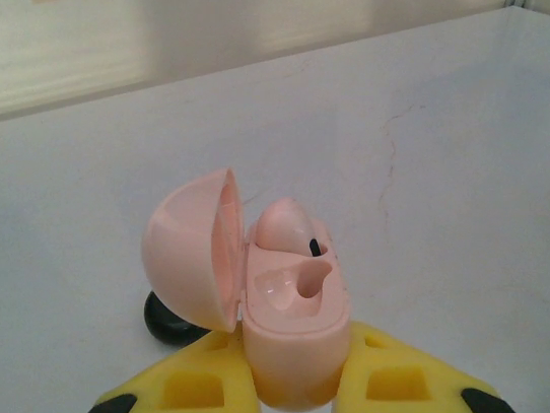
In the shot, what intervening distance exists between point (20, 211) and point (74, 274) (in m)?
0.106

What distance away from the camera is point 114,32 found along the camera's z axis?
0.504 metres

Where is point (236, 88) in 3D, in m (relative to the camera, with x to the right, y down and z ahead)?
(-0.048, -0.151, 0.511)

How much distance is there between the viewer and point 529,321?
236 millimetres

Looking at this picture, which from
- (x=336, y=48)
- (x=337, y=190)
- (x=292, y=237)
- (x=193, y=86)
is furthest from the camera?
(x=336, y=48)

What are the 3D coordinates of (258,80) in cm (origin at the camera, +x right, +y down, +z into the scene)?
(-2.2, -16.6, 52.5)

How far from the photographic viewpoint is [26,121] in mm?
483

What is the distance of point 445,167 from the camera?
1.172 ft

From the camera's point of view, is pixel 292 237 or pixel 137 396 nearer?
pixel 137 396

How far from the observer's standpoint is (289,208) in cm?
9.2

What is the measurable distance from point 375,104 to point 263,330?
429 millimetres

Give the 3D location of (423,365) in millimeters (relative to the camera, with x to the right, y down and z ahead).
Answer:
(26, 28, 69)

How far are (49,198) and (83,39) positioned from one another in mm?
239

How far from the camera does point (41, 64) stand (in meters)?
0.490

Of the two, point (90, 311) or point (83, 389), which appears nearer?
point (83, 389)

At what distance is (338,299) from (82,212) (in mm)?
322

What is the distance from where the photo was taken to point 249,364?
2.89 inches

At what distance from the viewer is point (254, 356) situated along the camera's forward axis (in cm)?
7.2

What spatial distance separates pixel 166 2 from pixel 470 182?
42.6 cm

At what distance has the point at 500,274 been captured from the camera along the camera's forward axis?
0.263m

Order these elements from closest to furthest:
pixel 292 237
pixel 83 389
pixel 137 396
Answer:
pixel 137 396, pixel 292 237, pixel 83 389

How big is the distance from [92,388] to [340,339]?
0.209m

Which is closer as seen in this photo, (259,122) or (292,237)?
(292,237)
